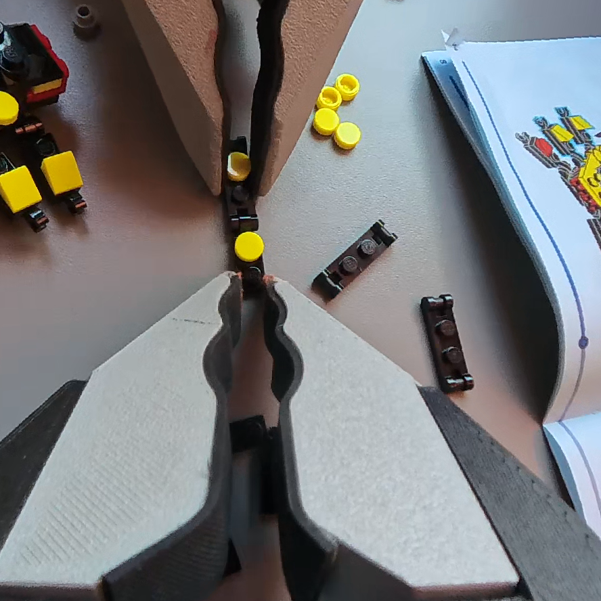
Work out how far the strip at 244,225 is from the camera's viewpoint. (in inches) 6.2 inches
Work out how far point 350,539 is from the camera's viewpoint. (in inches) 2.7 inches
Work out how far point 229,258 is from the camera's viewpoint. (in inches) 6.2 inches
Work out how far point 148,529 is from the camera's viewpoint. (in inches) 2.6 inches
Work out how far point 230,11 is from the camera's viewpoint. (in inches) 7.1 inches
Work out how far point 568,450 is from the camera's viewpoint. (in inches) 6.3 inches
